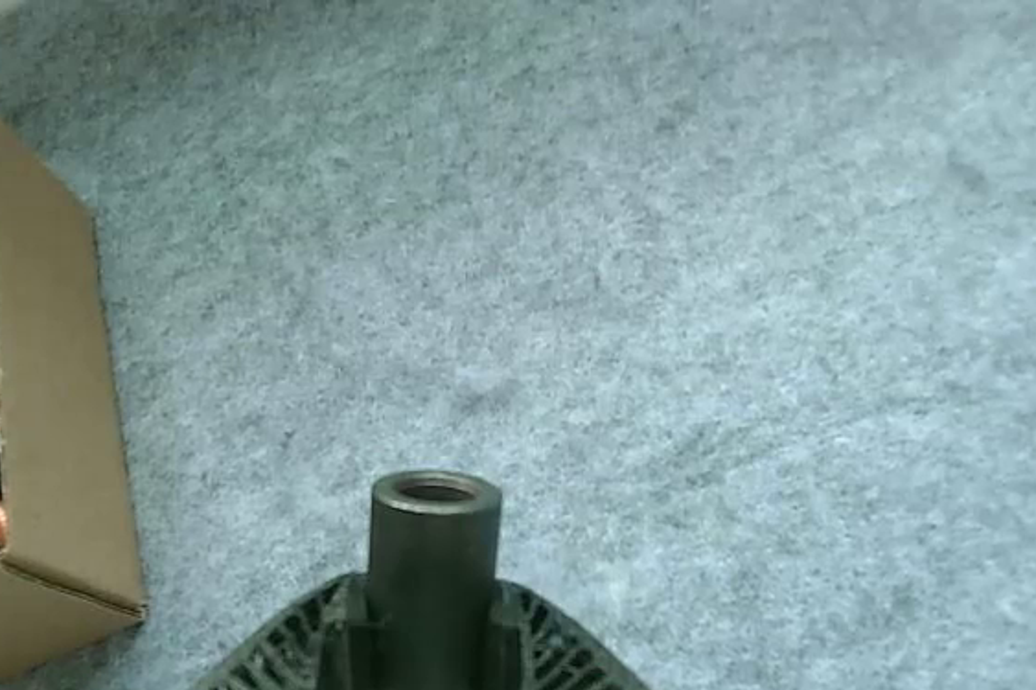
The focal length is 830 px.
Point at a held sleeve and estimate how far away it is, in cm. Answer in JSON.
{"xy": [435, 551], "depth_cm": 10.8}
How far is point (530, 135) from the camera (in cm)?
23.8
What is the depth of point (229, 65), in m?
0.29
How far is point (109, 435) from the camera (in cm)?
22.6
